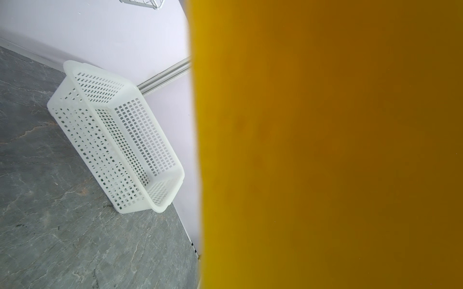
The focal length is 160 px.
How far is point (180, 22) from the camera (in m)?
0.520
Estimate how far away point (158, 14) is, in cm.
45.8
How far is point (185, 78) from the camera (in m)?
0.712
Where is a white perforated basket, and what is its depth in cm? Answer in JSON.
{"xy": [127, 171], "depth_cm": 33.9}
